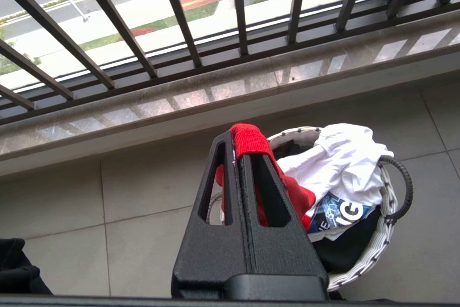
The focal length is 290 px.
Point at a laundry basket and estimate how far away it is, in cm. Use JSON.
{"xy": [307, 136], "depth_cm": 77.7}
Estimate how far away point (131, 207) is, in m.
1.114
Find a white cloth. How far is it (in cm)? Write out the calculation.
Pixel: (335, 170)
Edge pixels: (314, 143), (366, 216)
Span in the image = √((366 - 314)² + (216 - 143)²) = 90 px
Real span ≈ 20.8 cm
Depth = focal length · real span / span in the image = 290 · 20.8 / 90 = 67.0 cm
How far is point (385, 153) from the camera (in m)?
0.665
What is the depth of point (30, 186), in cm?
116.4
